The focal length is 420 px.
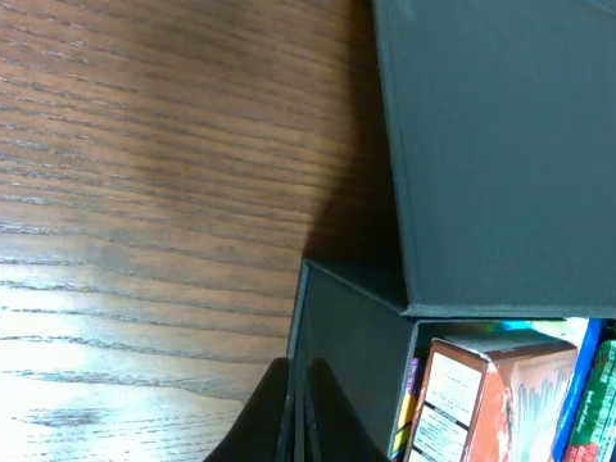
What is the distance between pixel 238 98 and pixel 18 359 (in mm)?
138

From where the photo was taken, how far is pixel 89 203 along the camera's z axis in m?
0.160

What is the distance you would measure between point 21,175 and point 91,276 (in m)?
0.046

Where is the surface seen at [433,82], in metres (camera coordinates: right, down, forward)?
(0.049, -0.058, 0.163)

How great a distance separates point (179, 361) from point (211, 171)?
3.42 inches

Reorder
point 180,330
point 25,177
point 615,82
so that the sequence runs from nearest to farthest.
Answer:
point 25,177 < point 180,330 < point 615,82

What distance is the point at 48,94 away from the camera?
0.148 m

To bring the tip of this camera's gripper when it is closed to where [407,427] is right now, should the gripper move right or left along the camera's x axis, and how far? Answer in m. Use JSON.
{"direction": "right", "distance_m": 0.042}

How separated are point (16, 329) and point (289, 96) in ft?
0.482

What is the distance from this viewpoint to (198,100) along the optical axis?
170mm

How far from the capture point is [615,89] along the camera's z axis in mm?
227

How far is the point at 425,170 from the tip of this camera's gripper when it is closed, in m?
0.088

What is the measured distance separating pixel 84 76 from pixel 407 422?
0.587 ft

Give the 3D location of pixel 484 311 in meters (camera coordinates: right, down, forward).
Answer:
(0.059, 0.027, 0.140)

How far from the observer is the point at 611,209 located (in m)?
0.191

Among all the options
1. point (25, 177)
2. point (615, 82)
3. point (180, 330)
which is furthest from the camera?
point (615, 82)

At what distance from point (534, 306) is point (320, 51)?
137 millimetres

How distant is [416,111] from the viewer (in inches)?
6.09

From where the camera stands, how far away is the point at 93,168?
0.521ft

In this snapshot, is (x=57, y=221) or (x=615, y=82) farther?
(x=615, y=82)

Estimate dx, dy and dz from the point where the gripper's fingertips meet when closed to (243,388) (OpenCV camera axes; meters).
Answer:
(-0.028, 0.043, 0.108)

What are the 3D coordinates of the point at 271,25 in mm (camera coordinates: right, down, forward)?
(-16, -88, 177)

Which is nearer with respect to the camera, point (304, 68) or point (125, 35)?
point (125, 35)

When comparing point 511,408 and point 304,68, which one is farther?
point 304,68

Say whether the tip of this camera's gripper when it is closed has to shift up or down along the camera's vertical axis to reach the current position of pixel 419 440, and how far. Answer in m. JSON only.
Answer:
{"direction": "down", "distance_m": 0.045}

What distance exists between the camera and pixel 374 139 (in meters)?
0.208

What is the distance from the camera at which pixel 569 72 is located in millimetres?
212
